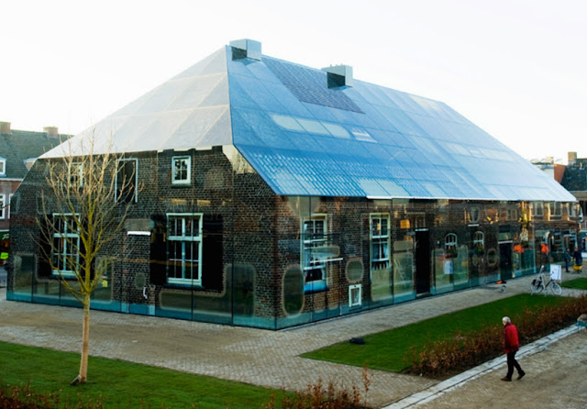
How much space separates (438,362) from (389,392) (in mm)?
2169

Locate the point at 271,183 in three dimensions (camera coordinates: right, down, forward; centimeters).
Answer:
(-72, -66, 1848)

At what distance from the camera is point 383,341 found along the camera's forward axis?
16625 millimetres

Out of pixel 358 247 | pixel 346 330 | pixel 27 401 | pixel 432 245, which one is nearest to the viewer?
pixel 27 401

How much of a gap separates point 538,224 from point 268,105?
70.7ft

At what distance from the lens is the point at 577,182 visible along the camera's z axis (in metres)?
66.9

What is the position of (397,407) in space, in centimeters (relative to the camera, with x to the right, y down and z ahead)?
(196, 382, 1088)

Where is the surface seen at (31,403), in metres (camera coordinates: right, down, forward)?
(-4.61, 3.51, 10.18)

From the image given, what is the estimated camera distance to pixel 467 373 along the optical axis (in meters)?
13.3

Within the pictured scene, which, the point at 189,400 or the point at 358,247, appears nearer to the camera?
the point at 189,400

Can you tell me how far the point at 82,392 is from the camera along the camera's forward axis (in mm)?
11414

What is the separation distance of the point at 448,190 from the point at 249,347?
598 inches

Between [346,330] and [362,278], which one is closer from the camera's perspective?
[346,330]

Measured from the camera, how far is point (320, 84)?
29.3 meters

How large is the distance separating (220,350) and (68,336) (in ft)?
17.4

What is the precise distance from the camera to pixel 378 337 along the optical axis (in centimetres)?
1711

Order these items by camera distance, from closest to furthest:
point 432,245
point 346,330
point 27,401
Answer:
point 27,401 → point 346,330 → point 432,245

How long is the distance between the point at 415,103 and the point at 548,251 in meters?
13.0

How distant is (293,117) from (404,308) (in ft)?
29.0

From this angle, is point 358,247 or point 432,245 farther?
point 432,245

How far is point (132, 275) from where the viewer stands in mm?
21734

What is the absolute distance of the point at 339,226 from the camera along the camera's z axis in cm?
2080

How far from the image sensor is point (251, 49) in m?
26.5
